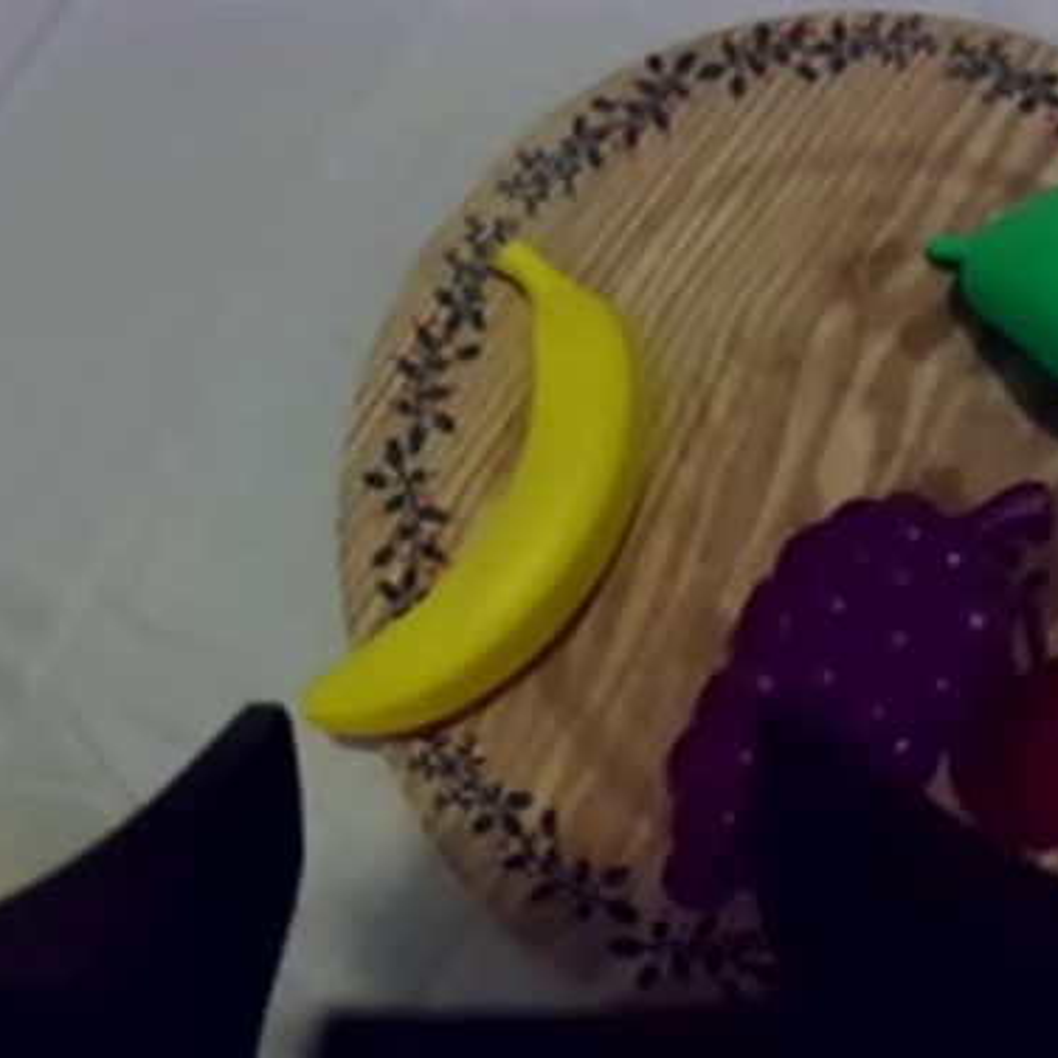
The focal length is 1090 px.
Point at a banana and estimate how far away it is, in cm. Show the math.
Position in the image: (454, 648)
Edge pixels: (416, 727), (601, 301)
Span in the image = sqrt((601 - 416)^2 + (727 - 301)^2) = 464 px
Physical span: about 13.4 cm
Depth = focal length * physical span / span in the image = 1090 * 13.4 / 464 = 31.5 cm
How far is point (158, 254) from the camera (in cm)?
40.0
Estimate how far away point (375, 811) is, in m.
0.330
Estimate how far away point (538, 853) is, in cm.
30.4
